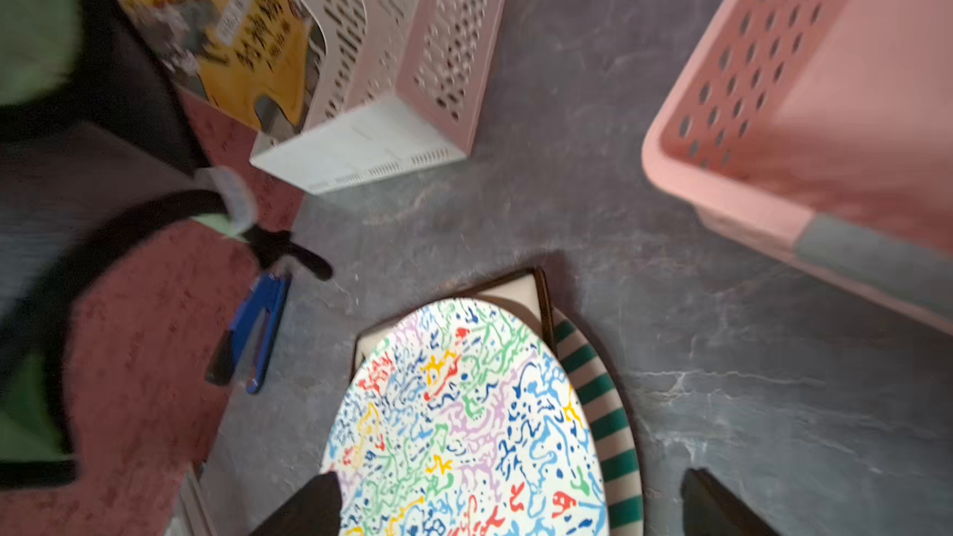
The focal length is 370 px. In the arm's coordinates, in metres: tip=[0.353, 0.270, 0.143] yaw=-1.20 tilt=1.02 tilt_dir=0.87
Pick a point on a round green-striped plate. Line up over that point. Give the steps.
Round green-striped plate: at (582, 364)
Where the gripper would land: (661, 470)
Error right in the image: about -0.037 m
Error up in the image: about 0.054 m
Image right, in the arm's axes = (cos(yaw), sin(yaw)) = (cos(-1.20), sin(-1.20)) = (0.362, -0.932)
Image up, in the arm's axes = (-sin(yaw), cos(yaw)) = (0.932, 0.362)
Move = error right * image right + error up * image up = -0.037 * (0.362, -0.932) + 0.054 * (0.932, 0.362) = (0.037, 0.054) m
Target = tip + move = (0.353, 0.270) + (0.037, 0.054) = (0.390, 0.324) m
Length of the move = sqrt(0.037^2 + 0.054^2) = 0.065 m
Lined up to begin with (within 0.02 m)? 0.065 >= 0.02, so no
